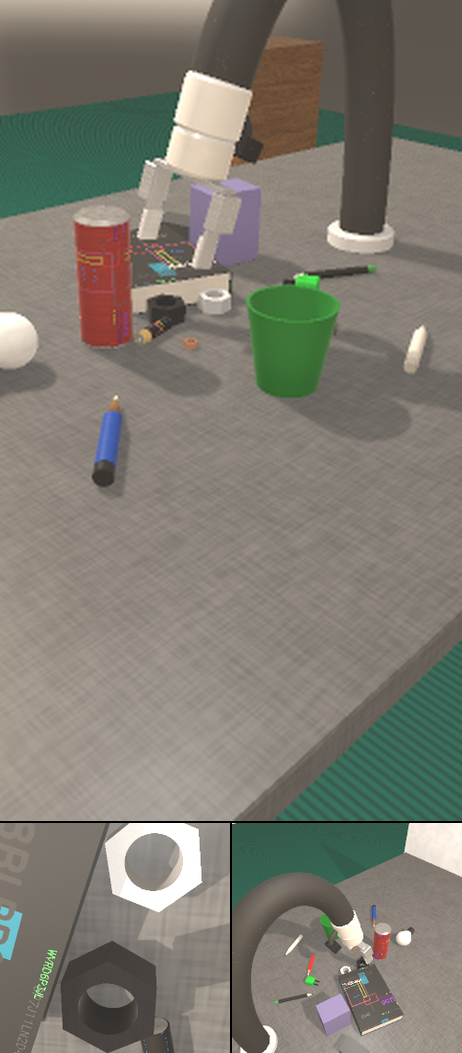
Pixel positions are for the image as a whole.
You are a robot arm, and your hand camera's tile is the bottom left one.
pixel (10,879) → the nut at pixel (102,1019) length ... 0.078 metres
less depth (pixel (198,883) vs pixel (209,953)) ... pixel (198,883)
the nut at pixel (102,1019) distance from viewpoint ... 0.179 metres
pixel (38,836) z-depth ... 0.127 metres
